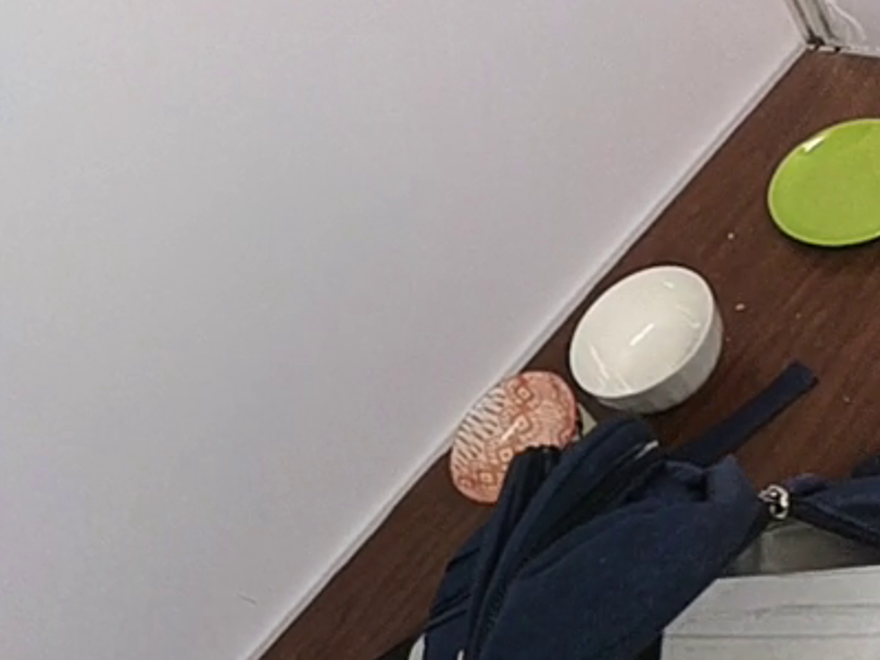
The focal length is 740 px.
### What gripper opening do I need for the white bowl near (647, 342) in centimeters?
11.6

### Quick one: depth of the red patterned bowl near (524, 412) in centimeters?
61.5

